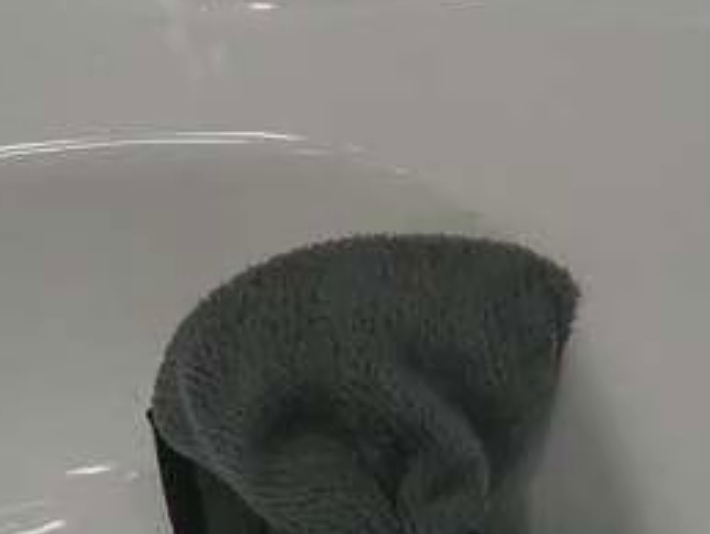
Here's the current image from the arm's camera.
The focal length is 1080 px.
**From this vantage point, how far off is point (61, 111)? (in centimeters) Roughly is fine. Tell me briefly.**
Along the camera's viewing axis, point (61, 111) is 26 cm out.

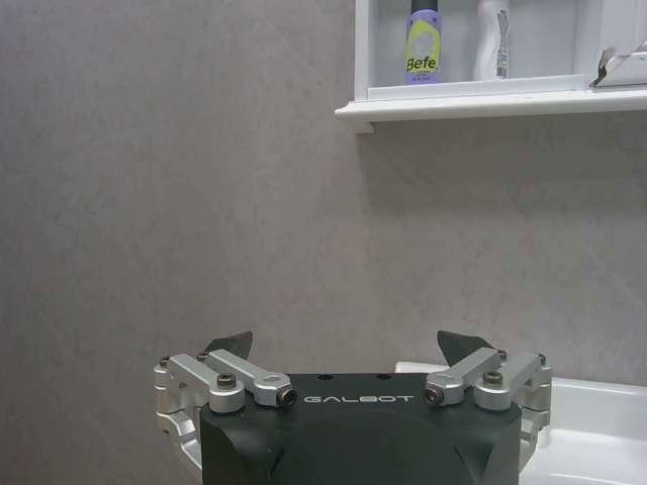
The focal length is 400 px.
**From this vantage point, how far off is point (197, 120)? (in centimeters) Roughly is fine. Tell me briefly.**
Along the camera's viewing axis, point (197, 120) is 69 cm out.

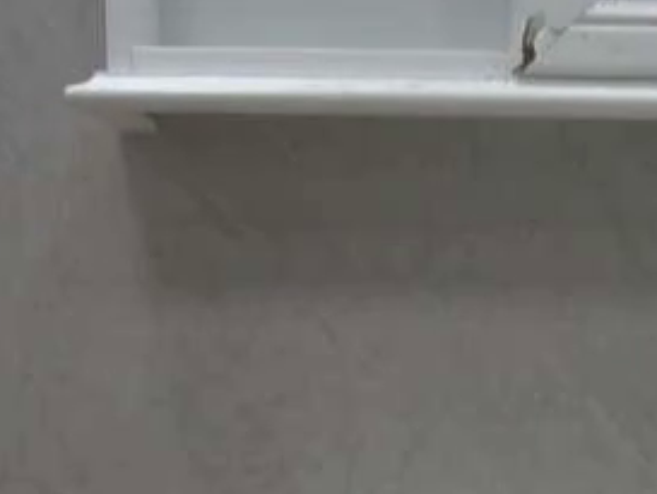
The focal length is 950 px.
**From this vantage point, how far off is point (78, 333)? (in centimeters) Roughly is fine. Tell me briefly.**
Along the camera's viewing axis, point (78, 333) is 74 cm out.

